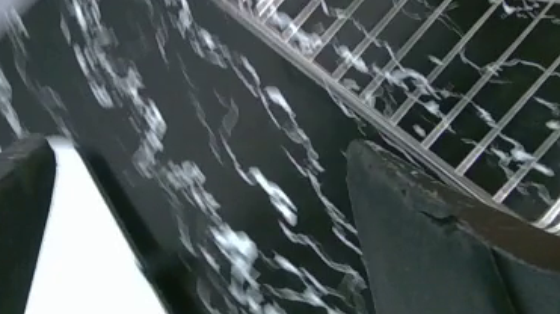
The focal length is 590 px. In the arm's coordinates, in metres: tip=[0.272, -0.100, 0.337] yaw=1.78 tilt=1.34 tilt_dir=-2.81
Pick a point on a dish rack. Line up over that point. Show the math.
Dish rack: at (436, 62)
Spot straight below the gripper: (427, 279)
Offset right in the picture: about 0.031 m
Offset up in the picture: about 0.161 m
Picture right, in the arm's axes = (cos(yaw), sin(yaw)) = (cos(1.78), sin(1.78)) = (-0.208, 0.978)
Picture up, in the arm's axes = (-sin(yaw), cos(yaw)) = (-0.978, -0.208)
Move = offset right * picture right + offset up * picture up = 0.031 * (-0.208, 0.978) + 0.161 * (-0.978, -0.208) = (-0.164, -0.003) m
Target = tip + move = (0.272, -0.100) + (-0.164, -0.003) = (0.108, -0.103) m
Length of the move = sqrt((-0.164)^2 + (-0.003)^2) = 0.164 m
Already lined up (within 0.02 m)? 0.164 >= 0.02, so no
